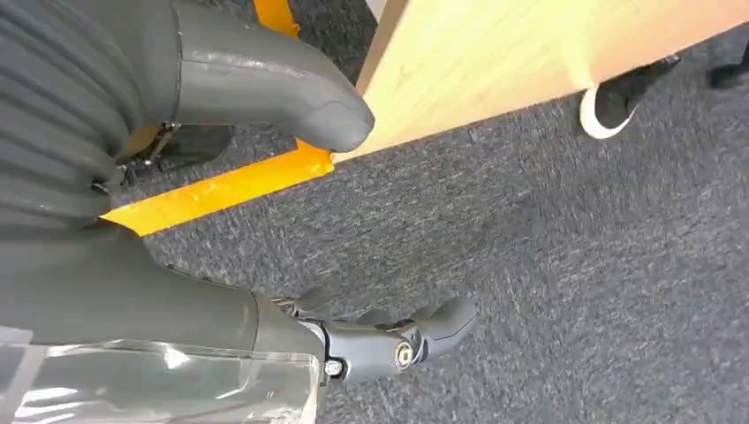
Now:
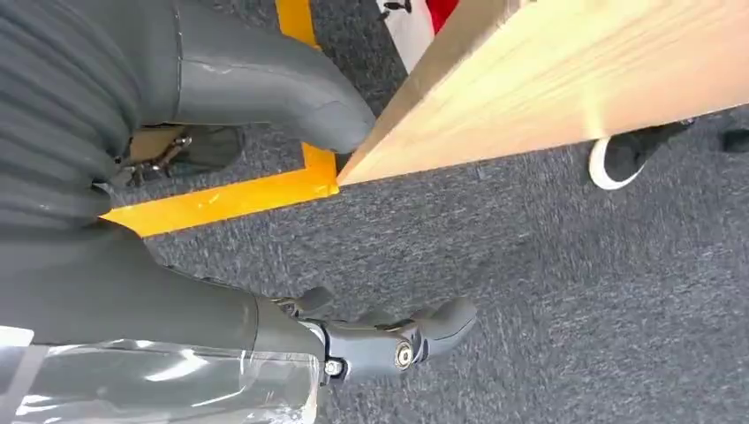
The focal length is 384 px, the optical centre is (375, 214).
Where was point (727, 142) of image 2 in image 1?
[714, 79]
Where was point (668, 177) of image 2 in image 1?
[659, 120]
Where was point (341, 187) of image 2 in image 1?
[336, 164]
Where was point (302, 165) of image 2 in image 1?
[294, 146]
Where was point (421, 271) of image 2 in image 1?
[425, 239]
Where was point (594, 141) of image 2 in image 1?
[583, 92]
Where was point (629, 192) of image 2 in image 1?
[622, 139]
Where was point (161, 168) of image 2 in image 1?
[153, 163]
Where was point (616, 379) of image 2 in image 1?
[629, 326]
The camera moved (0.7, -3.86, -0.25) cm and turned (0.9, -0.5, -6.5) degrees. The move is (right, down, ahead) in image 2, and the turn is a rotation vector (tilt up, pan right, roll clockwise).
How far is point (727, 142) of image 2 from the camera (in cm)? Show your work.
Match in image 1: (714, 79)
Lens distortion: small
With the camera's turn undone = (714, 79) rotated by (-0.9, 0.5, 6.5) degrees = (731, 124)
Shift in y = 124 - 142 = -18 px
Pixels from centre = 124 - 214 = -90 px
Depth = (focal length * move down - pixels from centre * move ahead) / shift = (384 * (-3.86) - (-90) * (-0.25)) / (-18) = (-1482.24 - 22.5) / (-18) = -1504.74 / (-18) = 83.6 cm
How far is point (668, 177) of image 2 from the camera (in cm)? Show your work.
Match in image 1: (659, 120)
Lens distortion: small
With the camera's turn undone = (659, 120) rotated by (-0.9, 0.5, 6.5) degrees = (672, 159)
Shift in y = 159 - 177 = -18 px
Pixels from centre = 159 - 214 = -55 px
Depth = (focal length * move down - pixels from centre * move ahead) / shift = (384 * (-3.86) - (-55) * (-0.25)) / (-18) = (-1482.24 - 13.75) / (-18) = -1495.99 / (-18) = 83.1 cm
